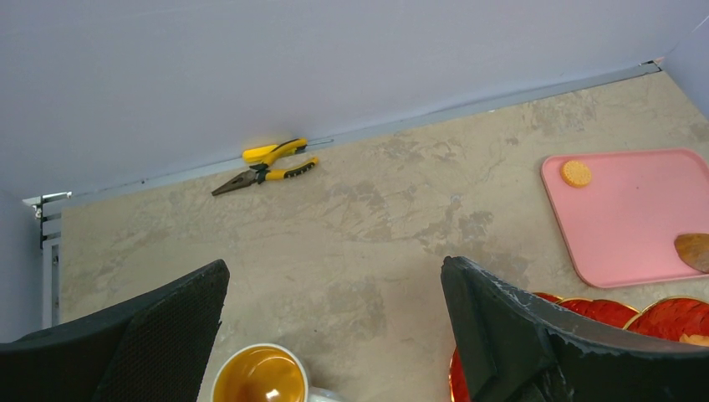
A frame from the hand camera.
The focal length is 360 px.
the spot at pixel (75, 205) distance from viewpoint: 50.8 centimeters
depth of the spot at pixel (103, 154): 48.4 centimeters
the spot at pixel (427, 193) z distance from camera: 55.8 centimeters
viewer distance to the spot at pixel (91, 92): 40.2 centimeters
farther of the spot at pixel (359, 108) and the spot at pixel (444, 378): The spot at pixel (359, 108)
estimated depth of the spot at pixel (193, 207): 51.6 centimeters
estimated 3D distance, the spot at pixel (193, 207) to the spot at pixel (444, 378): 41.4 centimeters
